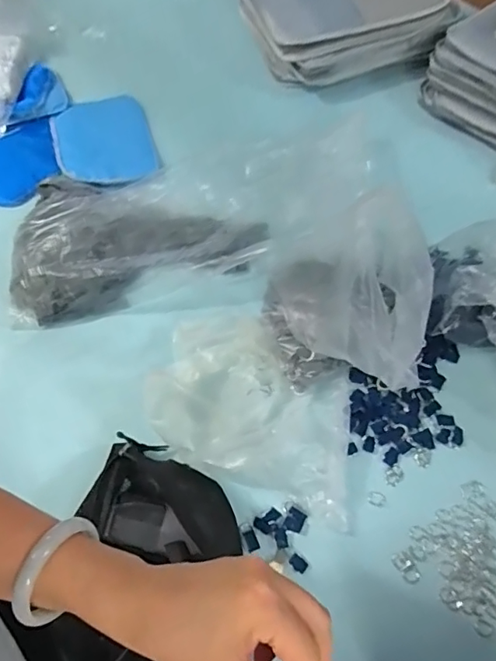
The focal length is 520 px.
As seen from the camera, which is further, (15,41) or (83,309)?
(15,41)

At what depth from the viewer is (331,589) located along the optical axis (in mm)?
537

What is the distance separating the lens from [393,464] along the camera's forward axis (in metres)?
0.607

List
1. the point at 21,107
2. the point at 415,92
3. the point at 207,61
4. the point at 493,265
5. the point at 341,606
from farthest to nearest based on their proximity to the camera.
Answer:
the point at 207,61 → the point at 415,92 → the point at 21,107 → the point at 493,265 → the point at 341,606

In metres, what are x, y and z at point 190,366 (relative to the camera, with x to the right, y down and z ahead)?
(-0.071, 0.045, 0.630)

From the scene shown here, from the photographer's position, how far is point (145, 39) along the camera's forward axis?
3.223 ft

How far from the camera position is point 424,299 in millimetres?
530

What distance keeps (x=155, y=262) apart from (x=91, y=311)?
0.106 meters

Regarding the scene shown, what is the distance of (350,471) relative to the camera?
0.591m

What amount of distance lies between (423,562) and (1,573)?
1.463 ft

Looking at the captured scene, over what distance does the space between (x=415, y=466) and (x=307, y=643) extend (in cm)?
37.1

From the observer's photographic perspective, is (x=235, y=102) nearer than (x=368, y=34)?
No

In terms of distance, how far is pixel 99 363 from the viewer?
0.648 meters

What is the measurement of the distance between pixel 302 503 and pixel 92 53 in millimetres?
863

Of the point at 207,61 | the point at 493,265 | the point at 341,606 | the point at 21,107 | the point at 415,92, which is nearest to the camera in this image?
the point at 341,606

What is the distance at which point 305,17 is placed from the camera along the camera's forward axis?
0.931 m

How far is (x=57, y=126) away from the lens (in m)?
0.842

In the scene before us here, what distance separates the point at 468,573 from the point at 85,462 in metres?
0.447

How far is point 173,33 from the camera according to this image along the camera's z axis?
989 millimetres

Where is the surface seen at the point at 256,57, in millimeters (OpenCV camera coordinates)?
(14, -495, 997)

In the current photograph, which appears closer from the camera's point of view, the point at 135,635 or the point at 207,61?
the point at 135,635

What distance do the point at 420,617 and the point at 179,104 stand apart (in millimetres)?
940

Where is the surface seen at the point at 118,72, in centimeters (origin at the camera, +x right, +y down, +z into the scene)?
(-23.8, -46.8, 97.9)
